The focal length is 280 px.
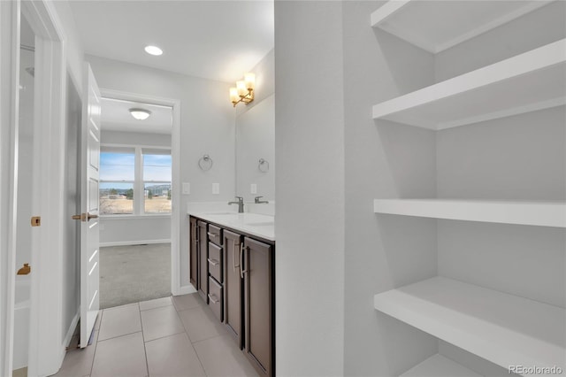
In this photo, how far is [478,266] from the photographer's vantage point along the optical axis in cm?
92

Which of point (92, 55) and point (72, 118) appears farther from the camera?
point (92, 55)

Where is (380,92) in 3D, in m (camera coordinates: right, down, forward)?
(0.32, -0.31, 0.90)

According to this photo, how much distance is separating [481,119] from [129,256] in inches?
209

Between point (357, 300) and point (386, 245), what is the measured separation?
199mm

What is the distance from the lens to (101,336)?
6.98 feet

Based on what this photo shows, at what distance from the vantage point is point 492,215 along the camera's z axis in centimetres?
59

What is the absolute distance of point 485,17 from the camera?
0.83 m

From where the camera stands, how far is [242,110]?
3.34 m

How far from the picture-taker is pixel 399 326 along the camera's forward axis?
932 millimetres

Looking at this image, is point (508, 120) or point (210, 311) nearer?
point (508, 120)

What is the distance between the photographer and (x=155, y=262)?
173 inches

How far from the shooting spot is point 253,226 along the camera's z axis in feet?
5.69

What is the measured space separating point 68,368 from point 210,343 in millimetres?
869

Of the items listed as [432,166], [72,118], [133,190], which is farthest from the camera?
[133,190]

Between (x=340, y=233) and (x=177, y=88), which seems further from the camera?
(x=177, y=88)

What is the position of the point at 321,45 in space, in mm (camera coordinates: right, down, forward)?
(125, -466, 908)

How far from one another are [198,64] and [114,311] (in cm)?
258

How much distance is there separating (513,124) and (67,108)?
2570 millimetres

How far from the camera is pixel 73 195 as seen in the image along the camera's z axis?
2258mm

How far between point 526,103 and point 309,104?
621 mm

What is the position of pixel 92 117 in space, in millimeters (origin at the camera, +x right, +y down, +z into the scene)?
(-1500, -560, 2193)

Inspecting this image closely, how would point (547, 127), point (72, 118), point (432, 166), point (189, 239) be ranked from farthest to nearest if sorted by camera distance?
1. point (189, 239)
2. point (72, 118)
3. point (432, 166)
4. point (547, 127)
